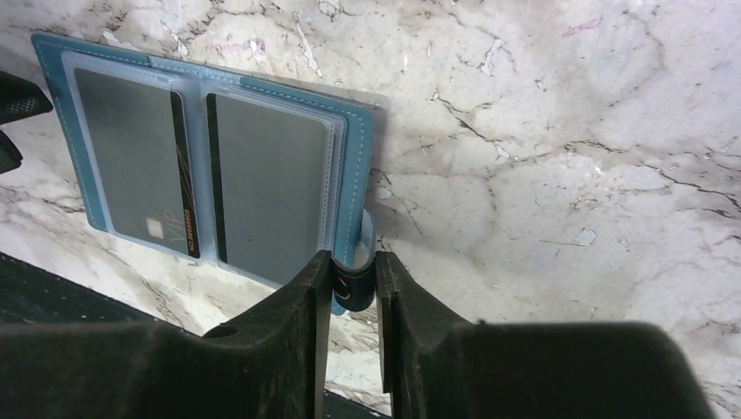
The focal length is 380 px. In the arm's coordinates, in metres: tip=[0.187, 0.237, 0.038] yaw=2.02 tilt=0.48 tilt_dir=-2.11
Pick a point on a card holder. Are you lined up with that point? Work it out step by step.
Card holder: pixel (222, 156)
Going straight down, the gripper lands at: (367, 237)
Error right in the image: about -0.065 m
Error up in the image: about 0.031 m
Image right, in the arm's axes = (cos(yaw), sin(yaw)) = (cos(2.02), sin(2.02)) = (-0.434, 0.901)
Image up, in the arm's axes = (-sin(yaw), cos(yaw)) = (-0.901, -0.434)
Move = error right * image right + error up * image up = -0.065 * (-0.434, 0.901) + 0.031 * (-0.901, -0.434) = (0.000, -0.072) m
Goal = tip + move = (0.187, 0.237) + (0.000, -0.072) = (0.187, 0.165) m
Length of the move = sqrt(0.000^2 + (-0.072)^2) = 0.072 m
Lined up (within 0.02 m)? 0.072 >= 0.02, so no
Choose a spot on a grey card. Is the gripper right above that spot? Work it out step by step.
Grey card: pixel (268, 141)
Going straight down, the gripper lands at: (367, 237)
Error right in the image: about -0.041 m
Error up in the image: about 0.040 m
Image right, in the arm's axes = (cos(yaw), sin(yaw)) = (cos(2.02), sin(2.02)) = (-0.434, 0.901)
Image up, in the arm's axes = (-sin(yaw), cos(yaw)) = (-0.901, -0.434)
Move = error right * image right + error up * image up = -0.041 * (-0.434, 0.901) + 0.040 * (-0.901, -0.434) = (-0.018, -0.054) m
Goal = tip + move = (0.187, 0.237) + (-0.018, -0.054) = (0.169, 0.183) m
Length of the move = sqrt((-0.018)^2 + (-0.054)^2) = 0.057 m
Lined up (within 0.02 m)? 0.057 >= 0.02, so no
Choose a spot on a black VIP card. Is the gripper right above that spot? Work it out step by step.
Black VIP card: pixel (132, 109)
Going straight down, the gripper lands at: (367, 237)
Error right in the image: about -0.105 m
Error up in the image: about 0.049 m
Image right, in the arm's axes = (cos(yaw), sin(yaw)) = (cos(2.02), sin(2.02)) = (-0.434, 0.901)
Image up, in the arm's axes = (-sin(yaw), cos(yaw)) = (-0.901, -0.434)
Move = error right * image right + error up * image up = -0.105 * (-0.434, 0.901) + 0.049 * (-0.901, -0.434) = (0.001, -0.116) m
Goal = tip + move = (0.187, 0.237) + (0.001, -0.116) = (0.188, 0.121) m
Length of the move = sqrt(0.001^2 + (-0.116)^2) = 0.116 m
Lined up (within 0.02 m)? 0.116 >= 0.02, so no
